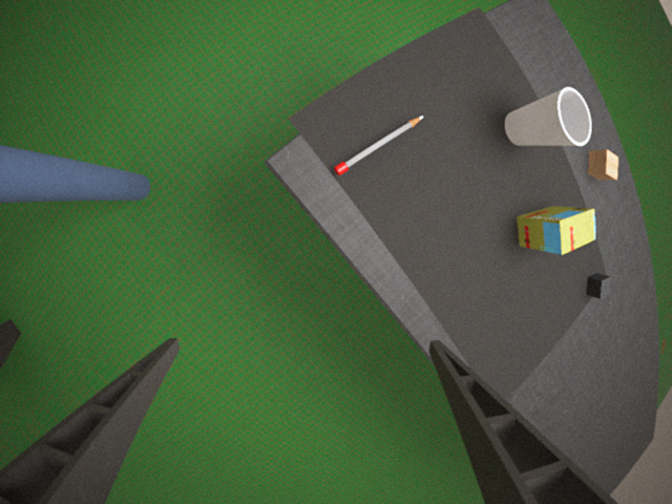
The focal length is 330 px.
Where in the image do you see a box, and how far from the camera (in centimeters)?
[557, 229], 33.9 centimeters

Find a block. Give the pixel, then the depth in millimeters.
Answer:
(597,286), 447 millimeters

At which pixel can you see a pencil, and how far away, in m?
(375, 146), 0.341 m

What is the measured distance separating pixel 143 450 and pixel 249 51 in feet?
5.538

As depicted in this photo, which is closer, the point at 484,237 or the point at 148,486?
the point at 484,237

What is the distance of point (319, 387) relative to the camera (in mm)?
1227

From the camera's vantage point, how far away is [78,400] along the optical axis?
1.003 metres

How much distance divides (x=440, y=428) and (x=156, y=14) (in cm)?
219.8

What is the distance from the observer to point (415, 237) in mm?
378

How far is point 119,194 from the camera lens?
753mm

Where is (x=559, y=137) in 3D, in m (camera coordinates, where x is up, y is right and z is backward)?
(0.132, 0.257, -0.301)

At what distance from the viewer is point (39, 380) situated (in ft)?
3.104

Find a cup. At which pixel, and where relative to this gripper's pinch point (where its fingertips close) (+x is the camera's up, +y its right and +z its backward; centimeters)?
[548,123], offset (18.4, 25.7, -18.5)

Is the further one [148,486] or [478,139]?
[148,486]

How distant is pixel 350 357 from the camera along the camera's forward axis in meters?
1.235

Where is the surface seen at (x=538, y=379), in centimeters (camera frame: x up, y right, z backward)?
(-22.7, 35.9, -47.7)

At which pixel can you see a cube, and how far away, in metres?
[603,165], 0.404 metres

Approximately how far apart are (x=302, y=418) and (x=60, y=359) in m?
1.063

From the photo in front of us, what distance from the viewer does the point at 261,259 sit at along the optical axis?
1106 mm

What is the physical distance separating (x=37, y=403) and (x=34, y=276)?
63.5 cm

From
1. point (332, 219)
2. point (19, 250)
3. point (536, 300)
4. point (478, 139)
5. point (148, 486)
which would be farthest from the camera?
point (148, 486)

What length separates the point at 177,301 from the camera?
1.059 metres
